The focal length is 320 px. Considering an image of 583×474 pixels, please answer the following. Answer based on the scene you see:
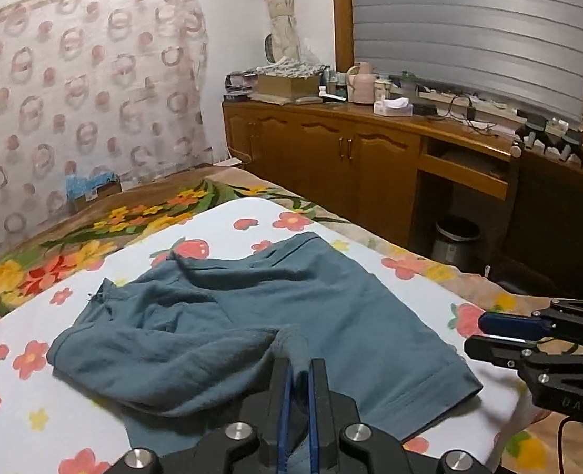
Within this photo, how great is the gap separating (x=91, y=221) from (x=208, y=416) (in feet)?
4.100

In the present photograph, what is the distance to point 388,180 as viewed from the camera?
4.444 feet

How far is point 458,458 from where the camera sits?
56mm

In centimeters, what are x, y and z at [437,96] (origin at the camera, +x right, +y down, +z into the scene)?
(69.9, -71.9, 138.6)

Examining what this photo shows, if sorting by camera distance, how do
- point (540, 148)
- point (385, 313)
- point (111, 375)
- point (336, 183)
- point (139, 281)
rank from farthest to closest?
point (336, 183), point (540, 148), point (139, 281), point (385, 313), point (111, 375)

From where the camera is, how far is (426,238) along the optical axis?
4.767 feet

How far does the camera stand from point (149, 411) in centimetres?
19.1

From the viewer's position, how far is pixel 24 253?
99.4cm

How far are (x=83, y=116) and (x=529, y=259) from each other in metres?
2.183

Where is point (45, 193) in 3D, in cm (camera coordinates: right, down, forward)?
(-145.6, -33.0, 152.8)

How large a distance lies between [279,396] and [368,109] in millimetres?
1594

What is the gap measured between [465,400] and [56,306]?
441mm

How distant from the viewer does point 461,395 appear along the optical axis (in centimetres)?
19.5

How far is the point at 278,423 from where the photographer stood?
0.256 feet

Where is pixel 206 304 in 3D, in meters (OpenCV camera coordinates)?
(-0.083, 0.063, 0.302)

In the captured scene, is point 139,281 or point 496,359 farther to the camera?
point 139,281

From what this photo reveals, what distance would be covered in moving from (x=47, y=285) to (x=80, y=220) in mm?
434

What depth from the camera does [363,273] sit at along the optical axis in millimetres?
326

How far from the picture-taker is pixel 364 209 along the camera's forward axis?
1.502 m

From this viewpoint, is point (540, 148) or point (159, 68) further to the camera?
point (159, 68)

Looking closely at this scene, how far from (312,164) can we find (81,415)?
1.590m

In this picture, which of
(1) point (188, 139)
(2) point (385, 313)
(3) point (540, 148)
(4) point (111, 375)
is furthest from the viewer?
(1) point (188, 139)
